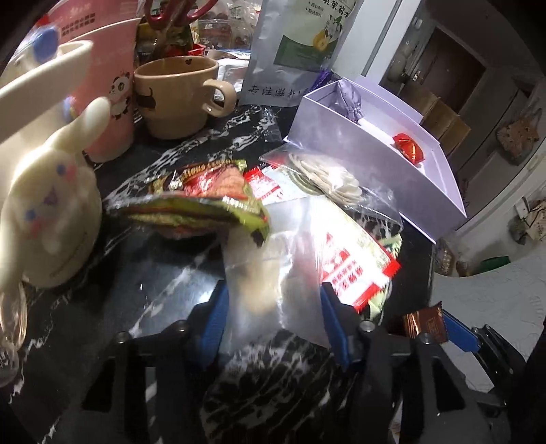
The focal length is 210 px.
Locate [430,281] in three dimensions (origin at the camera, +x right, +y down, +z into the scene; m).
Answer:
(0.168, 0.053, 0.172)

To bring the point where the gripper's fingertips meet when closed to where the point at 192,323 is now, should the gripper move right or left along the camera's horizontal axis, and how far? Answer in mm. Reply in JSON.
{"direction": "left", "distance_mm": 33}

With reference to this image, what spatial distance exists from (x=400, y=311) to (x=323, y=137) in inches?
7.02

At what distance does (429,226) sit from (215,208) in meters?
0.231

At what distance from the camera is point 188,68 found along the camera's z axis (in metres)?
0.165

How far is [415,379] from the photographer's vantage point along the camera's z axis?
0.158 feet

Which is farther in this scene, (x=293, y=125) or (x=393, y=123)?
(x=393, y=123)

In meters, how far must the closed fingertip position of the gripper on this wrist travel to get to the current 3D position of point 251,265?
0.019

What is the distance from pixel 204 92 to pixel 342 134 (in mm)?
134

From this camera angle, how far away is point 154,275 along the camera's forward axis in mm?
117

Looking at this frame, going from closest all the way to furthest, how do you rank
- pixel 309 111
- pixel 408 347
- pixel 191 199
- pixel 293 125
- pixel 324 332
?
pixel 408 347 < pixel 191 199 < pixel 324 332 < pixel 309 111 < pixel 293 125

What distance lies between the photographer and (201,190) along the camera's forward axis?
0.113 meters

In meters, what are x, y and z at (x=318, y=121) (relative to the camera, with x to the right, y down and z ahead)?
(0.045, -0.107, 0.180)

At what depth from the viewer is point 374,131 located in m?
0.309

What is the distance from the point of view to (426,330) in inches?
4.18

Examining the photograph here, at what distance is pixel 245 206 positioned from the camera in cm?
9.4

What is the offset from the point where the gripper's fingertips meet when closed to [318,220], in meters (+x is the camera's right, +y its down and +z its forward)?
(0.031, -0.042, 0.008)

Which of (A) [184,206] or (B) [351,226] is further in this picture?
(B) [351,226]

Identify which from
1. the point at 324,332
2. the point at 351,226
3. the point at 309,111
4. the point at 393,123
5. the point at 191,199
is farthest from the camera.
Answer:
the point at 393,123

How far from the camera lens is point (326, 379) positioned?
10.8cm

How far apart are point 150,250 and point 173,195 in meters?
0.059

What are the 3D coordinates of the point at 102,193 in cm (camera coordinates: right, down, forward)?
(-14.6, -3.3, 13.4)

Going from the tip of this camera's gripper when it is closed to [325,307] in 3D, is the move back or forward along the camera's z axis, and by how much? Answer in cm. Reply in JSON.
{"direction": "back", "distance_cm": 3.1}

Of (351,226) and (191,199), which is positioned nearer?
(191,199)

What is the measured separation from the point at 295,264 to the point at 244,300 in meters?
0.038

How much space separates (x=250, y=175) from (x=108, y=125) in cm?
13.9

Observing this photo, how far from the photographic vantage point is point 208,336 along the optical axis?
7.6cm
